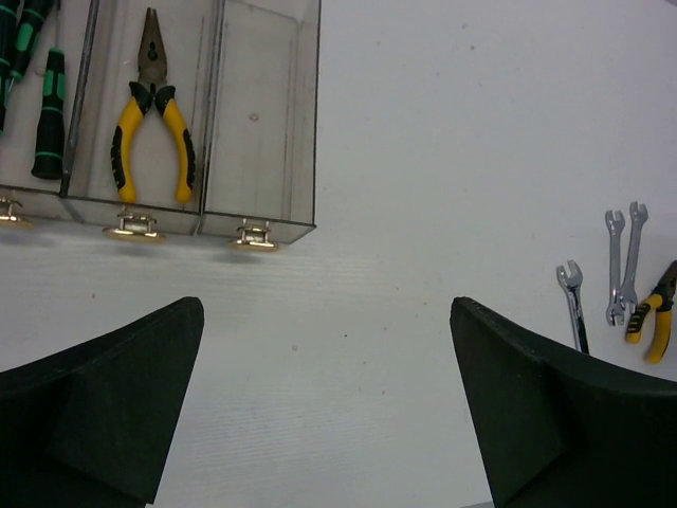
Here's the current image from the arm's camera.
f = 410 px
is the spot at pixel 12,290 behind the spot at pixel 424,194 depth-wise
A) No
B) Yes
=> A
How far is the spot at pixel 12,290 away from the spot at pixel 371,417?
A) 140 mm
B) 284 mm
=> B
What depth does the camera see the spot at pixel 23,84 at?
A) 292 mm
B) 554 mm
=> A
